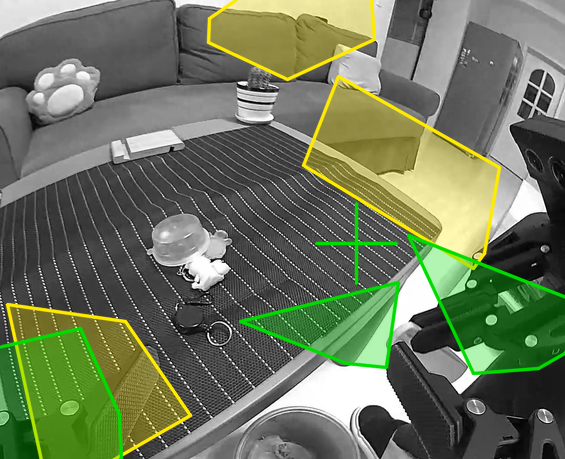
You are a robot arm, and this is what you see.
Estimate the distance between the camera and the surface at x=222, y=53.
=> 1079 mm
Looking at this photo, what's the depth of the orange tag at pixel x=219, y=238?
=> 291 mm
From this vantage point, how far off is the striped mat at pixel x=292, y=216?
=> 359 mm
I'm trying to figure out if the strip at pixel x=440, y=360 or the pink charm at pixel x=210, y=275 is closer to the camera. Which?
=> the strip
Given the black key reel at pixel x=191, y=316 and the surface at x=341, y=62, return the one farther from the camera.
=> the surface at x=341, y=62
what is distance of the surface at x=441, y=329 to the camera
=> 131 mm
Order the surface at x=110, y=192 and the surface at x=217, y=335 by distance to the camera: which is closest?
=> the surface at x=217, y=335
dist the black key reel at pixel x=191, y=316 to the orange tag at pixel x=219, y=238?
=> 99 mm
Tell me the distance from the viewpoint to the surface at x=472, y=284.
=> 142 mm
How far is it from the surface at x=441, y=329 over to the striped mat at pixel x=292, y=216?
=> 249 mm
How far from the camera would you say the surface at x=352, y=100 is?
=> 1217 mm
